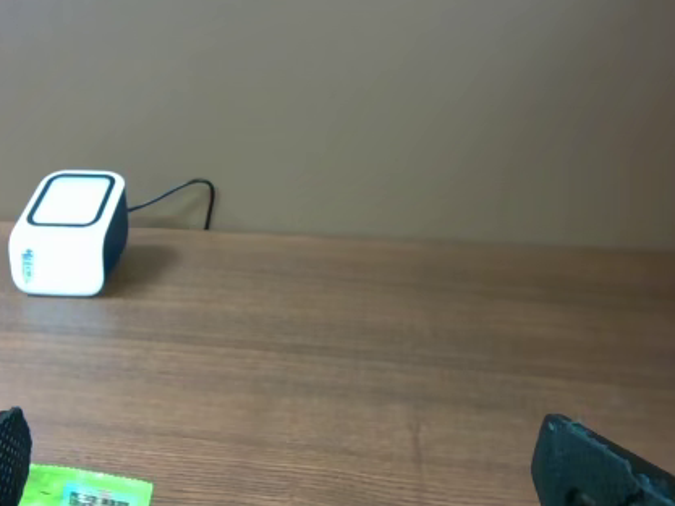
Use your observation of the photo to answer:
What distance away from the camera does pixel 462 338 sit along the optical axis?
458 mm

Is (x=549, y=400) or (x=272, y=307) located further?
(x=272, y=307)

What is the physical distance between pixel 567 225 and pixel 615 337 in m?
0.20

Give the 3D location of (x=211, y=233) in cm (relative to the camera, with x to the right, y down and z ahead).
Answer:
(-15.2, -2.3, 61.7)

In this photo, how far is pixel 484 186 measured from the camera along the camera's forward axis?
61.6cm

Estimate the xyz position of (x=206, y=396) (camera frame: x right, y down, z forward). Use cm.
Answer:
(-9.4, 10.3, 36.7)

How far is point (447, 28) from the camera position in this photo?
0.54 metres

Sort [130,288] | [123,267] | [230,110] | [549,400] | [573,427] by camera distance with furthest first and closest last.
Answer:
[230,110] > [123,267] > [130,288] > [549,400] > [573,427]

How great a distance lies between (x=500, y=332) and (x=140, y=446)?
1.011 ft

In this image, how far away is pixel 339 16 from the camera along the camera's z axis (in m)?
0.53

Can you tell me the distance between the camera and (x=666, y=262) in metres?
0.62

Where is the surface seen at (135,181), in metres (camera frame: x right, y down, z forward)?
(-0.241, -0.085, 0.602)

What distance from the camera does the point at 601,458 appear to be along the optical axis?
0.265 ft

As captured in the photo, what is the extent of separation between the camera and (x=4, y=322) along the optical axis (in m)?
0.42

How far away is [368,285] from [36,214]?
327 mm

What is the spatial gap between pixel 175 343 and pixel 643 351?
1.260 feet

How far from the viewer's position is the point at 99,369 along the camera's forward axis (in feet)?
1.25

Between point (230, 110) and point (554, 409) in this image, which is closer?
point (554, 409)

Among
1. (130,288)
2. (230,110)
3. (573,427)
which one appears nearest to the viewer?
(573,427)

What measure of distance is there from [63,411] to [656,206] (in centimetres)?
63.9

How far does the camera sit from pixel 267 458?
12.72 inches

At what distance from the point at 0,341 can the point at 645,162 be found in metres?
0.67

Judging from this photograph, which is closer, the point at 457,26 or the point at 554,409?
the point at 554,409
